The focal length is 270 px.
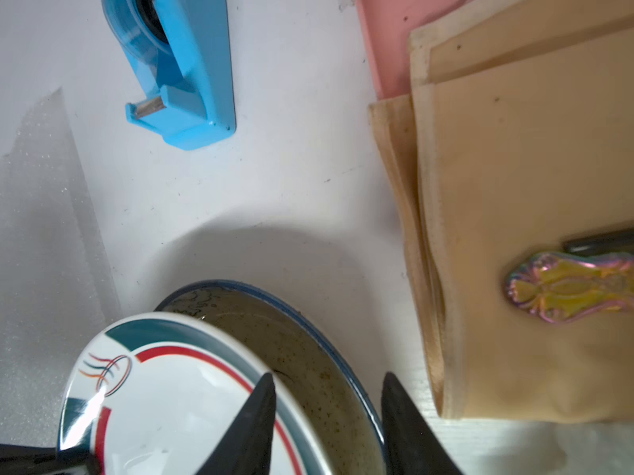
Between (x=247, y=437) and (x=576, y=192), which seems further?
(x=576, y=192)

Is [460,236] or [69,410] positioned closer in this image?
[460,236]

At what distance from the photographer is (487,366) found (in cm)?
10.1

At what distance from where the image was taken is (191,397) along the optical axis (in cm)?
15.6

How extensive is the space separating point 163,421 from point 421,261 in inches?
6.88

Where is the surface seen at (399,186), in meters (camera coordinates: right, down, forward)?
(0.036, -0.021, 0.115)

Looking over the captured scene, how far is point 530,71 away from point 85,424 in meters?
0.285

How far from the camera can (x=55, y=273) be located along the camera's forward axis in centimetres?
28.6

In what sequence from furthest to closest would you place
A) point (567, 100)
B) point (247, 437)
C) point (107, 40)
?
point (107, 40), point (567, 100), point (247, 437)

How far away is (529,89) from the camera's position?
94mm

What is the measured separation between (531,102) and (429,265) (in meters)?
0.068

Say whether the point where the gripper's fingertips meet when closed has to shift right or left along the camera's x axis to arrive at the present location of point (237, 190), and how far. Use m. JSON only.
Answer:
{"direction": "left", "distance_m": 0.056}

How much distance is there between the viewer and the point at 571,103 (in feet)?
0.302

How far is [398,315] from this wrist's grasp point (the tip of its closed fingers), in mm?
59

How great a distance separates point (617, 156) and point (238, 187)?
181 mm

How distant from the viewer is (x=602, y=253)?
0.308 feet

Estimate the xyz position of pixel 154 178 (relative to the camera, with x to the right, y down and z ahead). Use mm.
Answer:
(-126, -43, 212)

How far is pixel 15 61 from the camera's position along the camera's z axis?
0.980ft

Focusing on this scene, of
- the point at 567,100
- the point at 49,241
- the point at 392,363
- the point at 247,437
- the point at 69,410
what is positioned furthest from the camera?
the point at 49,241

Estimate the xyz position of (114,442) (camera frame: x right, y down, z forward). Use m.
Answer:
(-0.126, 0.119, 0.172)

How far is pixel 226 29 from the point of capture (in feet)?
0.558

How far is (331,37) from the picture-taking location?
0.144 metres

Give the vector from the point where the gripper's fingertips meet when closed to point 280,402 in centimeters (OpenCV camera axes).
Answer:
(-1.9, 1.4, 1.7)

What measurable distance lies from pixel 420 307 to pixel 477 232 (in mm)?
38

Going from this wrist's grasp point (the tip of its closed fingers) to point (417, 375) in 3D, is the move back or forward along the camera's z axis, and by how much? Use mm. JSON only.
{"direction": "forward", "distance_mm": 41}

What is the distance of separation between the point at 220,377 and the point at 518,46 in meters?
0.191

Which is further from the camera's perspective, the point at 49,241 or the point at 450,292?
the point at 49,241
